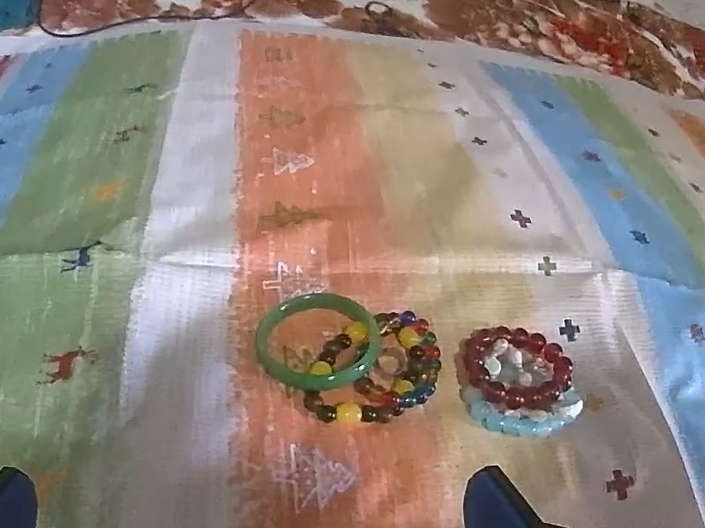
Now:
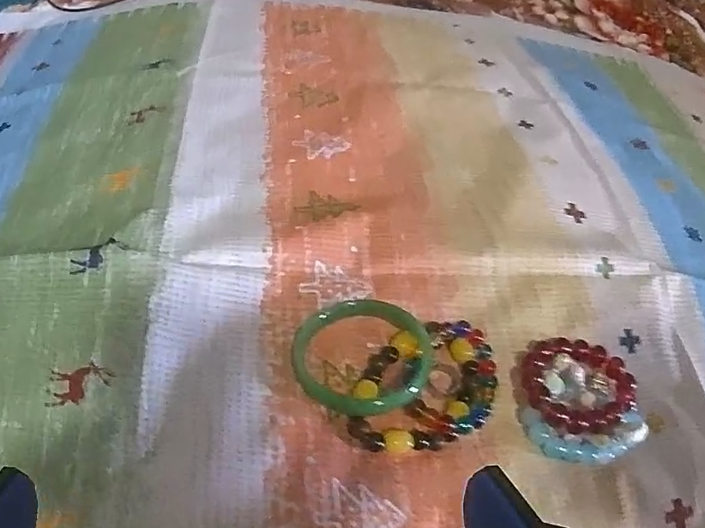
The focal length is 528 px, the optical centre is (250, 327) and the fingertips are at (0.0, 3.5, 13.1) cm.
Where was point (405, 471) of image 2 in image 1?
[355, 438]
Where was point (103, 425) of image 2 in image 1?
[89, 399]
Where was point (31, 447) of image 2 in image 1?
[25, 419]
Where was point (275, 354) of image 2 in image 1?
[240, 340]
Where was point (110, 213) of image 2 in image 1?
[97, 220]
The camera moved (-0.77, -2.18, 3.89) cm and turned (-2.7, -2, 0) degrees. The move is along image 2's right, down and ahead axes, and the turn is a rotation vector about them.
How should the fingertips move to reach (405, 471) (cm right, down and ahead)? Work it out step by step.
Match in image 1: (355, 438)
Lens distortion: too large to triangulate
Depth by eye ≈ 23.9 cm
Right of the camera ≈ 7.4 cm
Down from the camera ≈ 6.9 cm
Offset = (right, down, depth) − fingertips = (7.4, 6.9, 23.9) − (0.0, 3.5, 13.1) = (7.4, 3.4, 10.8) cm
Would the fingertips close on that exact spot? no
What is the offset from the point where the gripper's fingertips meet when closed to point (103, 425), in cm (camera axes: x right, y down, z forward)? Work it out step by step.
Match in image 1: (89, 399)
Lens distortion: small
With the camera's turn undone = (89, 399) rotated by (2.7, 2, 0) degrees = (110, 373)
Shift in y = 373 − 425 = -52 px
Pixels from centre = 373 − 327 = 46 px
Depth = (focal length × move down − pixels from centre × move ahead) / shift = (528 × (-2.18) − 46 × 3.89) / (-52) = (-1151.04 − 178.94) / (-52) = -1329.98 / (-52) = 25.6 cm
Right of the camera ≈ -7.4 cm
Down from the camera ≈ 4.9 cm
Offset = (right, down, depth) − fingertips = (-7.4, 4.9, 25.6) − (0.0, 3.5, 13.1) = (-7.4, 1.4, 12.5) cm
Would the fingertips close on that exact spot? no
